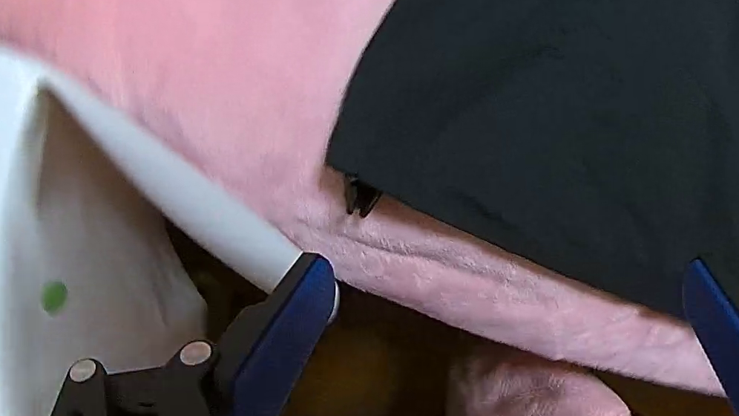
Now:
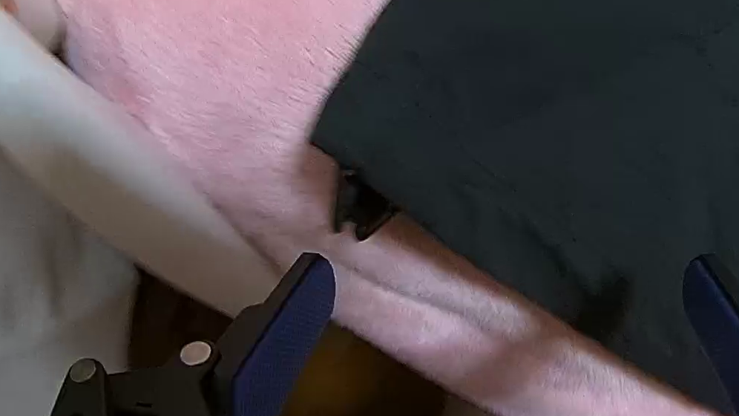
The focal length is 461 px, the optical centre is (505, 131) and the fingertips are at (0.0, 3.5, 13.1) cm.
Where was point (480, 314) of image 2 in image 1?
[451, 256]
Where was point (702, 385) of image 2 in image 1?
[615, 284]
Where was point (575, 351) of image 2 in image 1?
[519, 270]
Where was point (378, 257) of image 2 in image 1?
[378, 229]
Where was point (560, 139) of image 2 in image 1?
[469, 136]
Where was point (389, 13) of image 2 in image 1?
[355, 79]
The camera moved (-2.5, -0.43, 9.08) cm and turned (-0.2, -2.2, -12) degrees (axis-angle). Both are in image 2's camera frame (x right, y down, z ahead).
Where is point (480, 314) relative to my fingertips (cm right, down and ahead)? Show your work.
Same point in image 1: (451, 256)
Lens distortion: too large to triangulate
Depth ≈ 14.9 cm
Right of the camera ≈ -0.9 cm
Down from the camera ≈ 6.3 cm
From the fingertips = (right, down, depth) − fingertips = (-0.9, 6.3, 14.9) − (0.0, 3.5, 13.1) = (-0.9, 2.8, 1.8) cm
Between the fingers? no
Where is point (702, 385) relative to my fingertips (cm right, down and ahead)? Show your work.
Same point in image 1: (615, 284)
Lens distortion: too large to triangulate
Depth ≈ 15.0 cm
Right of the camera ≈ 7.8 cm
Down from the camera ≈ 10.1 cm
From the fingertips = (right, down, depth) − fingertips = (7.8, 10.1, 15.0) − (0.0, 3.5, 13.1) = (7.8, 6.6, 1.9) cm
Between the fingers? no
